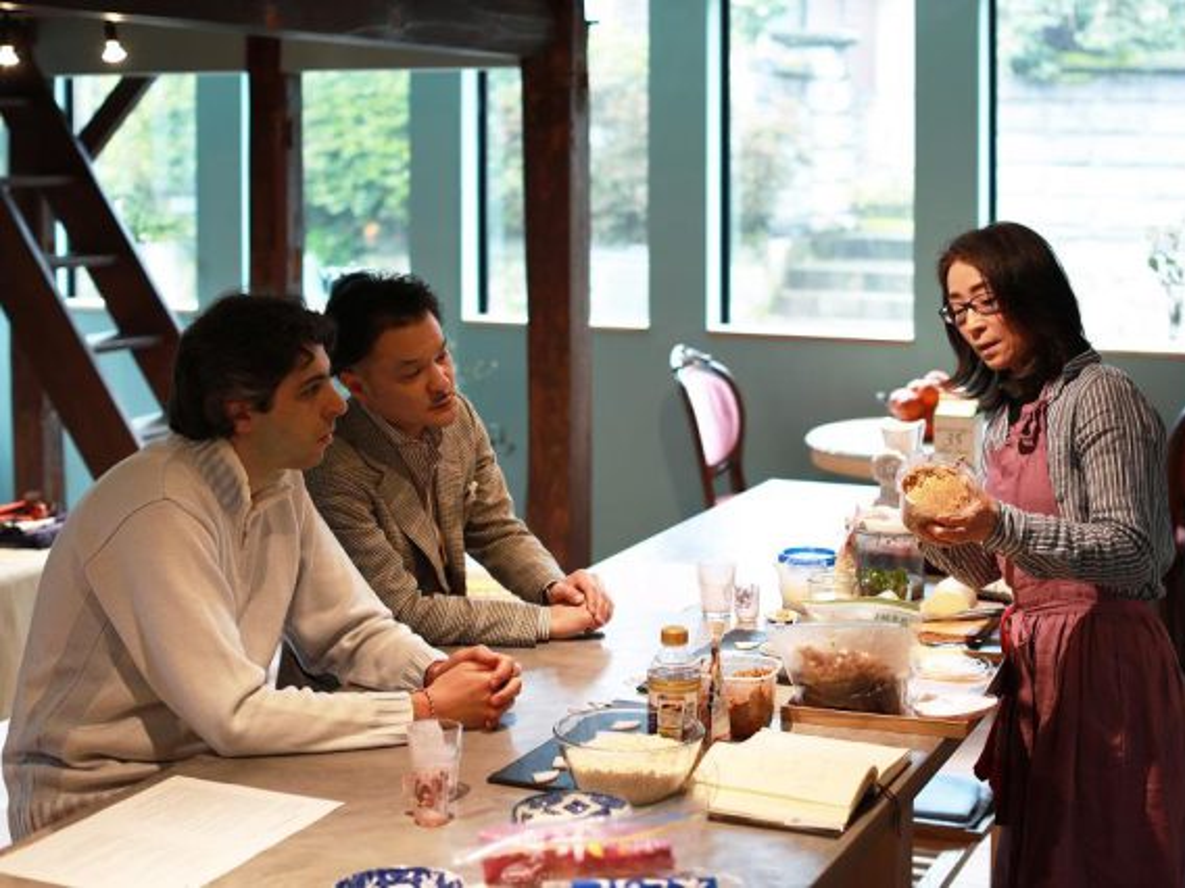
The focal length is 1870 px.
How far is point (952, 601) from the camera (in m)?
3.39
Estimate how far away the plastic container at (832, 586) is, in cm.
333.2
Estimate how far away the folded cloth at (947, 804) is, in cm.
369.8
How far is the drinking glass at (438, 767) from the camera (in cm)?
226.4
